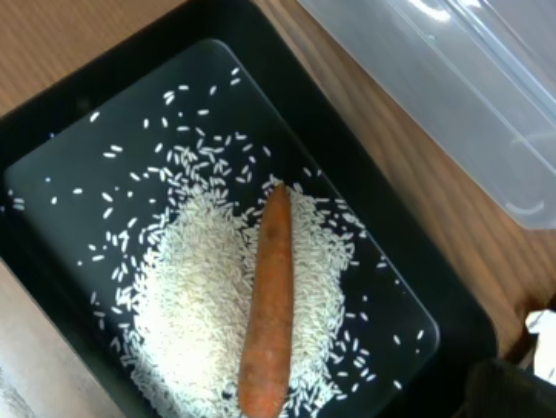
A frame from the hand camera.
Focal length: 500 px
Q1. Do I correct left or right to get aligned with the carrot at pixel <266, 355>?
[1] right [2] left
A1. 1

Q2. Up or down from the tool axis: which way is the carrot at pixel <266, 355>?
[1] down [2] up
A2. 1

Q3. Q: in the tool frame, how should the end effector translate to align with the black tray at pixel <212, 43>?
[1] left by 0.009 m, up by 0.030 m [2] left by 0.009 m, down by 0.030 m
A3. 1

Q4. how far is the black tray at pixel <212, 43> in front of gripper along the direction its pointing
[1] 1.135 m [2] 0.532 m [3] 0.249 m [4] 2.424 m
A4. 3

